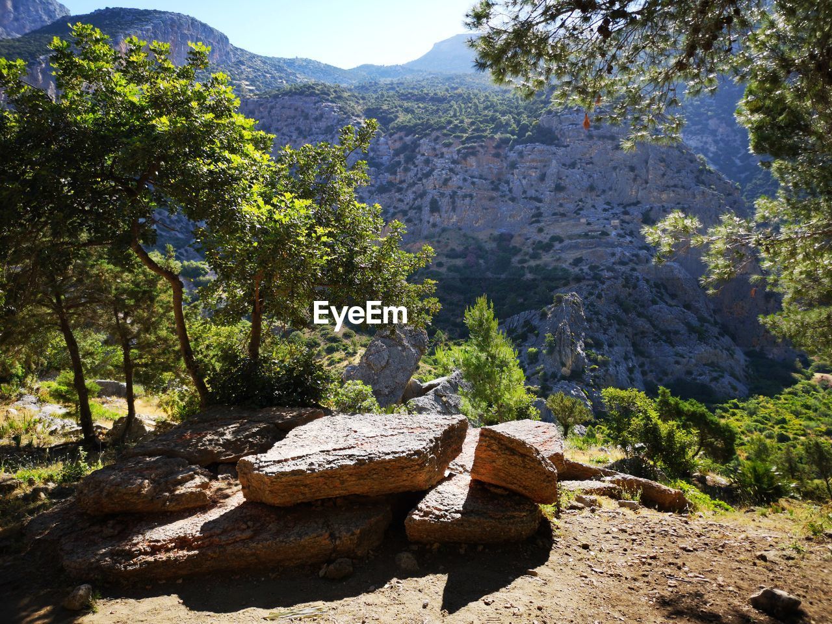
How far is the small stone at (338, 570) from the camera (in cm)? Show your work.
Edges: (320, 571), (353, 570)
Physical size ≈ 30.9 cm
Size in pixels = √((353 - 320)² + (571 - 570)²) = 33 px
Focal length ≈ 420 px
Distance from the camera = focal length × physical size / size in pixels = 420 × 30.9 / 33 = 393.3 cm
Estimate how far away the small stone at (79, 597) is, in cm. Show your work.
Edges: (63, 601), (91, 601)
Physical size ≈ 24.0 cm
Size in pixels = 91 - 63 = 28 px
Distance from the camera = focal length × physical size / size in pixels = 420 × 24.0 / 28 = 360.0 cm
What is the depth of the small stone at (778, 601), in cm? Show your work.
Edges: (753, 595), (796, 613)
Physical size ≈ 32.2 cm
Size in pixels = √((796 - 753)² + (613 - 595)²) = 47 px
Distance from the camera = focal length × physical size / size in pixels = 420 × 32.2 / 47 = 287.7 cm
